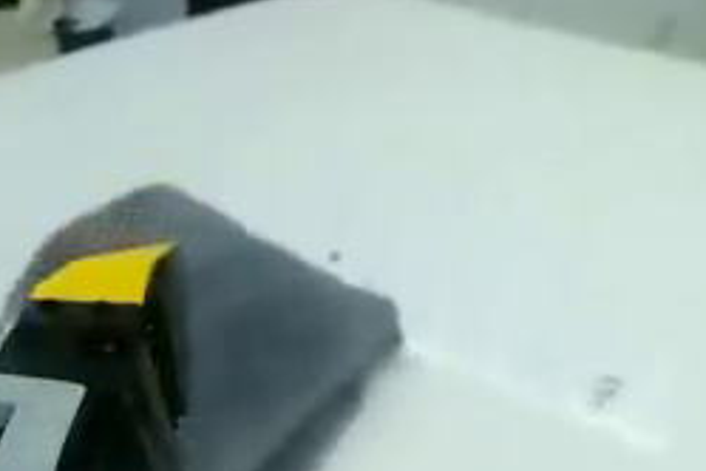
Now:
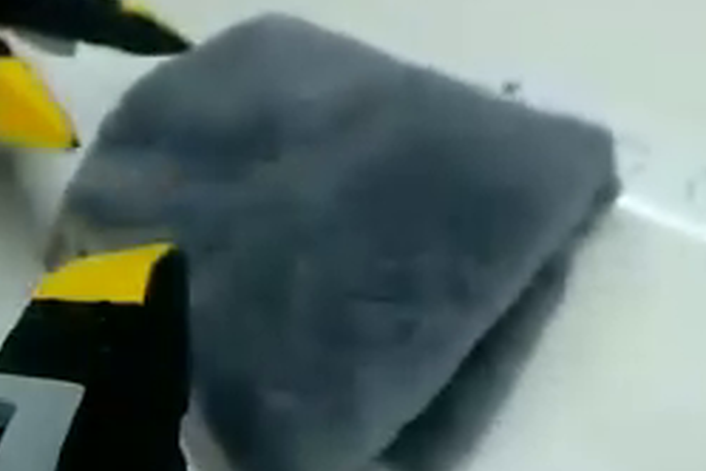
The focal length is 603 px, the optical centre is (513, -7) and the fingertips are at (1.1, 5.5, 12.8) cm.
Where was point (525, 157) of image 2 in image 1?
[333, 309]
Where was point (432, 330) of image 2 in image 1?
[266, 414]
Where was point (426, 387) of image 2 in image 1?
[261, 449]
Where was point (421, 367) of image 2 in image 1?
[259, 437]
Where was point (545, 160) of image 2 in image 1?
[347, 314]
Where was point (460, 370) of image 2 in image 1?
[287, 442]
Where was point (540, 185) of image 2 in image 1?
[343, 329]
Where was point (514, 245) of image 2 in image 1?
[326, 363]
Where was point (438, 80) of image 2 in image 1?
[274, 249]
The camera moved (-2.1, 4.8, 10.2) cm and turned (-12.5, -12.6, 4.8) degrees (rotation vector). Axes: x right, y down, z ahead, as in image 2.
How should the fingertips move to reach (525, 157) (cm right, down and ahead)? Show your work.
In image 1: (333, 309)
Lens distortion: too large to triangulate
Depth by eye: about 19.7 cm
Right of the camera = (x - centre x) * depth / focal length = (525 - 513) * 19.7 / 603 = 0.4 cm
Down from the camera = (y - centre y) * depth / focal length = (157 - (-7)) * 19.7 / 603 = 5.4 cm
Offset = (right, down, depth) - fingertips = (0.4, 5.4, 19.7) - (1.1, 5.5, 12.8) = (-0.7, -0.1, 6.9) cm
Would closing now pinch that exact spot? no
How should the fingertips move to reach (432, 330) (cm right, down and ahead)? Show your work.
In image 1: (266, 414)
Lens distortion: too large to triangulate
Depth by eye: about 14.6 cm
Right of the camera: about -2.2 cm
Down from the camera: about 9.2 cm
Offset = (right, down, depth) - fingertips = (-2.2, 9.2, 14.6) - (1.1, 5.5, 12.8) = (-3.3, 3.7, 1.8) cm
Would closing now pinch that exact spot? no
